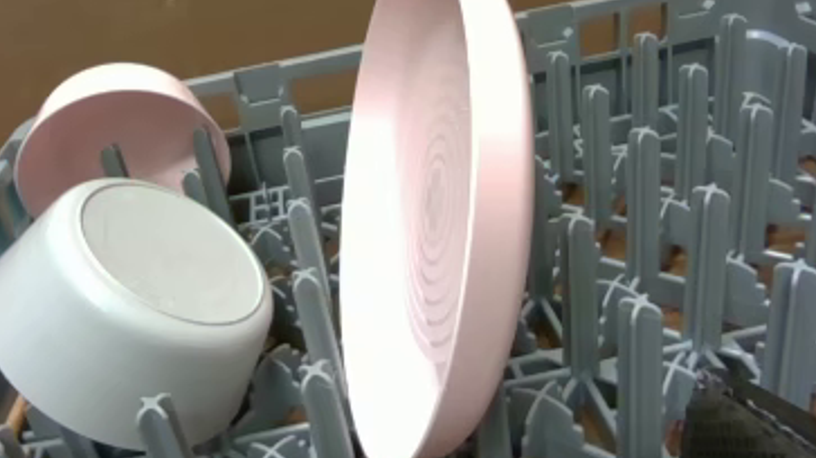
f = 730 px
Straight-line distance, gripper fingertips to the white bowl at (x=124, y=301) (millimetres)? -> approx. 178 mm
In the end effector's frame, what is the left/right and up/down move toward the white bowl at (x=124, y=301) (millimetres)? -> left by 73 mm, down by 88 mm
